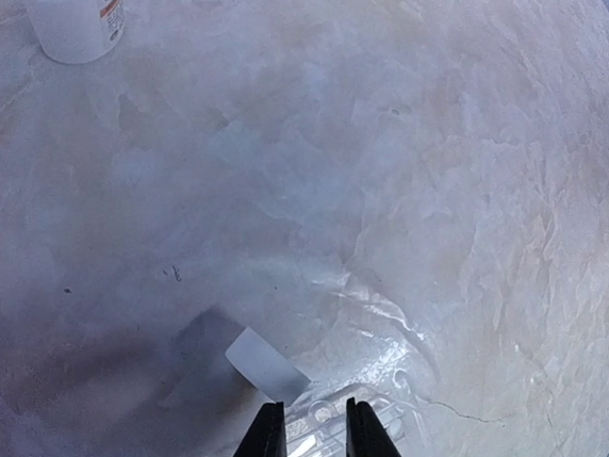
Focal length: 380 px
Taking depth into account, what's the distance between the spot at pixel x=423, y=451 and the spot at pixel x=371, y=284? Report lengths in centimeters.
Approx. 8.0 cm.
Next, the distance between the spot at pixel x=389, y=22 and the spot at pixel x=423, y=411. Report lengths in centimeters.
Approx. 17.7 cm.
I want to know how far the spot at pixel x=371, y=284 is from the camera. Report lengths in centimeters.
Approx. 13.8 cm.
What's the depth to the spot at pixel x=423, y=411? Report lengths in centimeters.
Approx. 14.0 cm.
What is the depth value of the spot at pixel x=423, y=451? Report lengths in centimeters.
Approx. 13.8 cm.
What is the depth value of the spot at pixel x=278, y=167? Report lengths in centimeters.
Approx. 13.2 cm.
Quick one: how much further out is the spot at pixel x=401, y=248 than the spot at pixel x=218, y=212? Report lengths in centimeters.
Approx. 2.2 cm.
